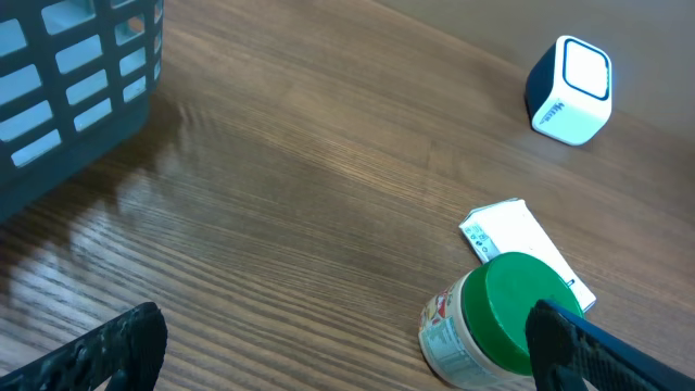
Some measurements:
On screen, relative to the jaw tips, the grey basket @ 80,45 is higher.
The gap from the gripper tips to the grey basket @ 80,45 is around 19.0 centimeters.
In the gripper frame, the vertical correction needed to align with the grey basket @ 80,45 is 6.3 centimeters up.
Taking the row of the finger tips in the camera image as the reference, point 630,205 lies above it.
